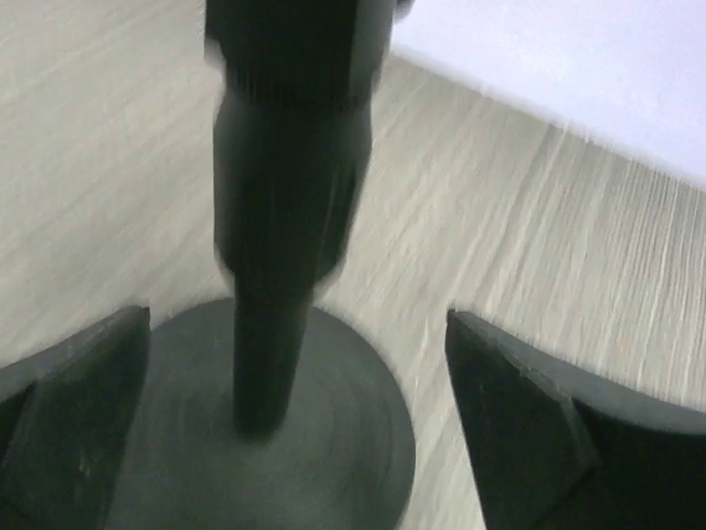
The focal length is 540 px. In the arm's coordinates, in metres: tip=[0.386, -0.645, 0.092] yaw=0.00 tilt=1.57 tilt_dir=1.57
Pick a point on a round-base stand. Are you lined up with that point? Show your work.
Round-base stand: at (312, 484)
Going straight down, the gripper lands at: (285, 381)
Offset right in the image ≈ 0.009 m
Offset up in the image ≈ -0.032 m
Image right, in the arm's axes = (cos(yaw), sin(yaw)) = (cos(0.00), sin(0.00)) = (1.000, 0.000)
Image up, in the arm's axes = (-sin(yaw), cos(yaw)) = (0.000, 1.000)
Move = offset right * image right + offset up * image up = 0.009 * (1.000, 0.000) + (-0.032) * (0.000, 1.000) = (0.009, -0.032) m
New position = tip + move = (0.386, -0.645) + (0.009, -0.032) = (0.395, -0.677) m
Distance to move = sqrt(0.009^2 + (-0.032)^2) = 0.033 m
Lined up (within 0.02 m)? 0.033 >= 0.02, so no
